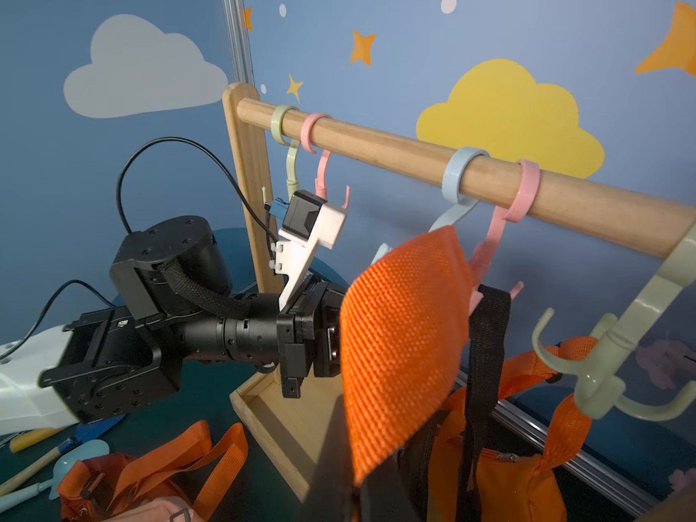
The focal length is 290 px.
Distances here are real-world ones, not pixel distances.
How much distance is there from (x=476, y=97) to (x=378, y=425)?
46.9 cm

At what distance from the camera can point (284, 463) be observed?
531 millimetres

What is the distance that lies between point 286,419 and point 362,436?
2.085ft

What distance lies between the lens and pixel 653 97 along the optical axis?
1.024 feet

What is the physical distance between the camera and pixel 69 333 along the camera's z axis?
0.240 m

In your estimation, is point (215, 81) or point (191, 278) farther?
point (215, 81)

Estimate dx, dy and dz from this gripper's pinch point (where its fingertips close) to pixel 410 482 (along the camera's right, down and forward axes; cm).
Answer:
(7.8, 22.3, 30.0)

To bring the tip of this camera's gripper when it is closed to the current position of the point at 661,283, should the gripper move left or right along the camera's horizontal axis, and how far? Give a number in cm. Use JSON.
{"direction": "right", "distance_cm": 17.5}

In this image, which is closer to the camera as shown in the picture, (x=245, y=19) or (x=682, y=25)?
(x=682, y=25)

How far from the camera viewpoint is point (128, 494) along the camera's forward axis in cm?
49.0

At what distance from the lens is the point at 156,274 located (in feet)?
0.723

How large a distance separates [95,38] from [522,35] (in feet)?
2.334

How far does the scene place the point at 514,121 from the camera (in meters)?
0.402

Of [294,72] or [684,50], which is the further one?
[294,72]

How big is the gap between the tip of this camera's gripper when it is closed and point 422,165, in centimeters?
18.6

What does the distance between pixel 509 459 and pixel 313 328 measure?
311 millimetres

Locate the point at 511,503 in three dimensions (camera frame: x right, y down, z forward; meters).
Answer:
(0.183, 0.253, 0.342)

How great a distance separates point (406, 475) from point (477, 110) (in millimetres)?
485

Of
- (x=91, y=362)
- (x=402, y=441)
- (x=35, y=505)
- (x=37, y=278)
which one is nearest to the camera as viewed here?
(x=402, y=441)

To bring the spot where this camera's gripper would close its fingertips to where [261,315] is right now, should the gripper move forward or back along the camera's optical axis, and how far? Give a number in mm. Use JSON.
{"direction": "forward", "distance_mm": 155}

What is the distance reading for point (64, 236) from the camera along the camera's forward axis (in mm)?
596

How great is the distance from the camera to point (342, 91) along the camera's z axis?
56.3cm

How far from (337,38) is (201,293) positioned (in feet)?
1.688

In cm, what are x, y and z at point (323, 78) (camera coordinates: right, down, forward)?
(-5.0, -34.7, 58.1)

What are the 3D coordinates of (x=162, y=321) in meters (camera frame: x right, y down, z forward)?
(-0.152, 0.045, 0.240)

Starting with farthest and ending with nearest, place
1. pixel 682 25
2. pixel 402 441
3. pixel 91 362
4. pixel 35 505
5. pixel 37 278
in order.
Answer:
pixel 37 278, pixel 35 505, pixel 682 25, pixel 91 362, pixel 402 441

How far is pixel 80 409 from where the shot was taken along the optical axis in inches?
9.26
